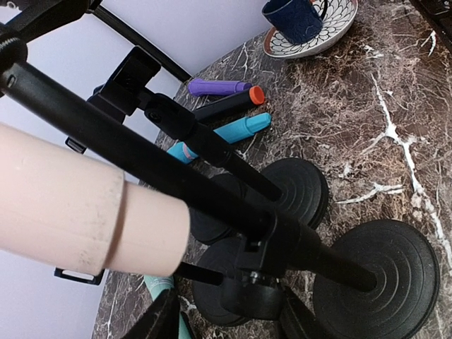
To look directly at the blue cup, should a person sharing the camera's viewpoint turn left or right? Right
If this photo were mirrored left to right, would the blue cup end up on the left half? Yes
